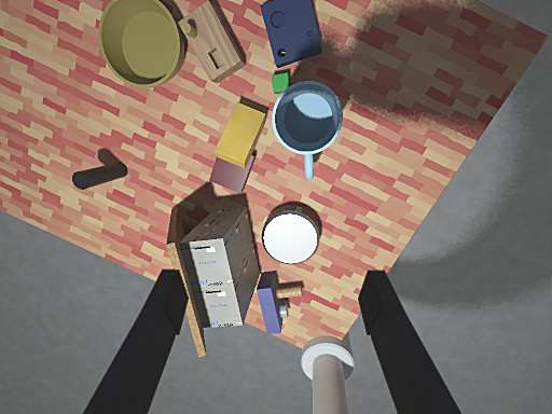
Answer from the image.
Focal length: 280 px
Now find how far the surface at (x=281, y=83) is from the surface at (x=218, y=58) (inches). 3.5 inches.
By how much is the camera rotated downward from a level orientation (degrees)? 72 degrees.
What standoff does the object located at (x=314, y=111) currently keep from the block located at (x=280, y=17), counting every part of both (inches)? 1.5 inches.
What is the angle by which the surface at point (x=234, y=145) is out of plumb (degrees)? 64 degrees.
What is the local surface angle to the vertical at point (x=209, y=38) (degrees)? 90 degrees.
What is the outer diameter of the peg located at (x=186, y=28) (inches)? 0.4 inches.
